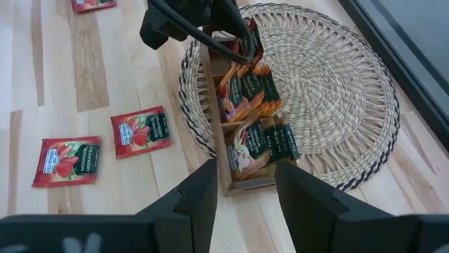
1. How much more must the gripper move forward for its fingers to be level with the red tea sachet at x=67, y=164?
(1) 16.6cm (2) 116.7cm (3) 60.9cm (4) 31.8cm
1
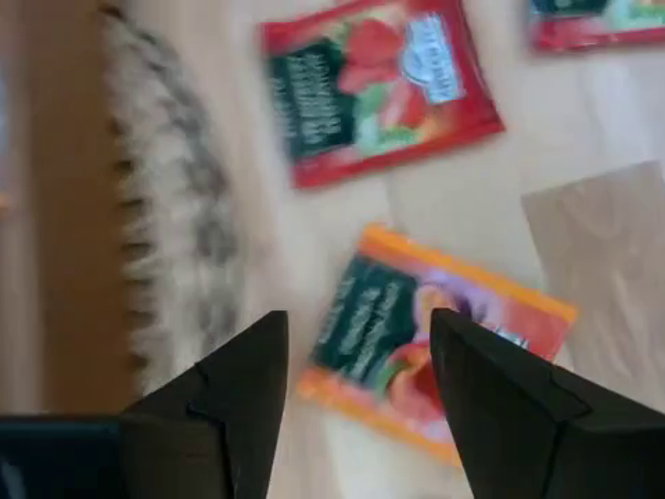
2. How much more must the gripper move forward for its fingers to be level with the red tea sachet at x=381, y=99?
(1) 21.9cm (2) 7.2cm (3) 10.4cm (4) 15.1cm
2
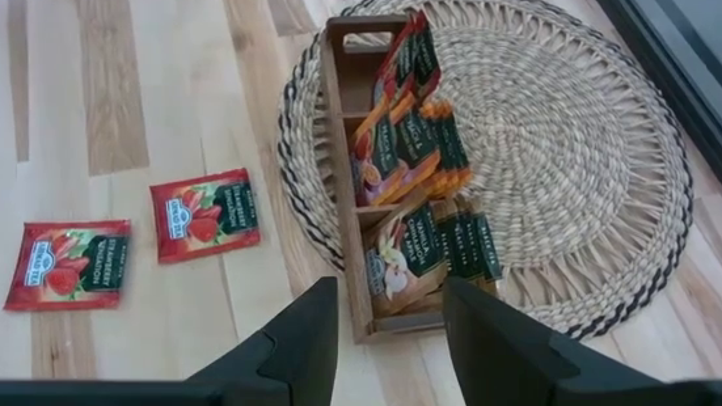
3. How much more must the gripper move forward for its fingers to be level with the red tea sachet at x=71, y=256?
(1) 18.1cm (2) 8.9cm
1
